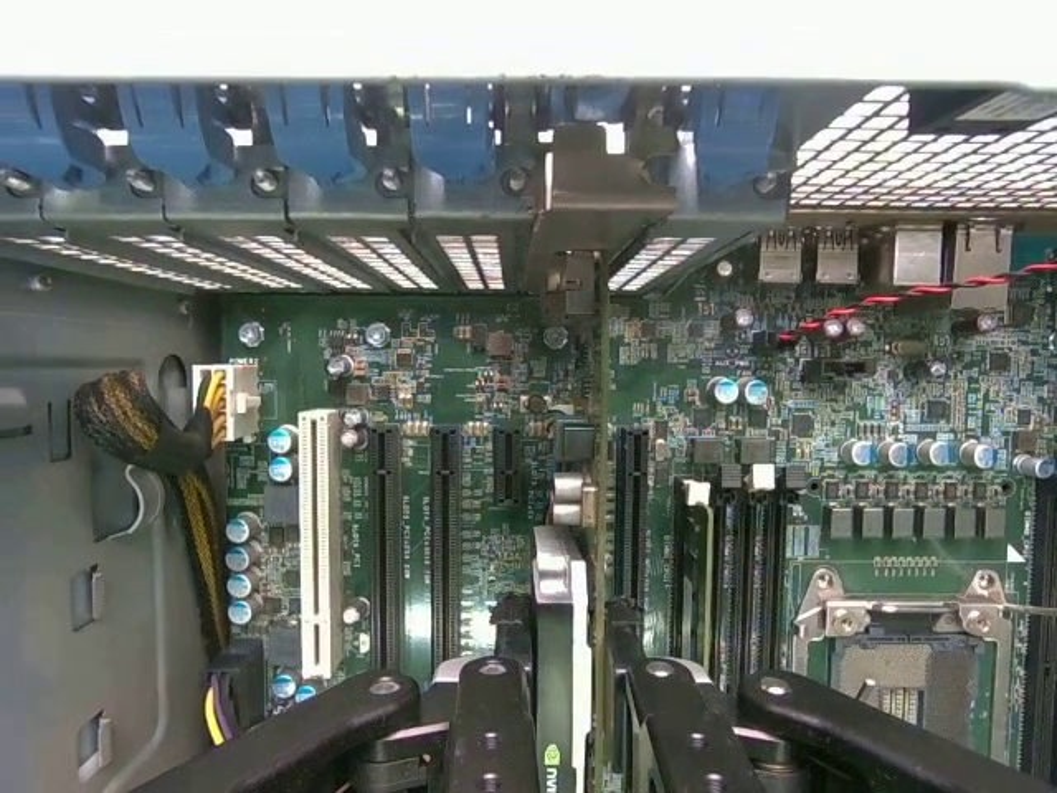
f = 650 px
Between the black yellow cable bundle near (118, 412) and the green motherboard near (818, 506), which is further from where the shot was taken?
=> I'd go with the green motherboard.
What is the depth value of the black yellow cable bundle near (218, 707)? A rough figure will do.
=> I'd estimate 8 inches.
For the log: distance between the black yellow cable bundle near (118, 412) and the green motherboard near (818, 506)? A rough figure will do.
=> That's roughly 8 inches.
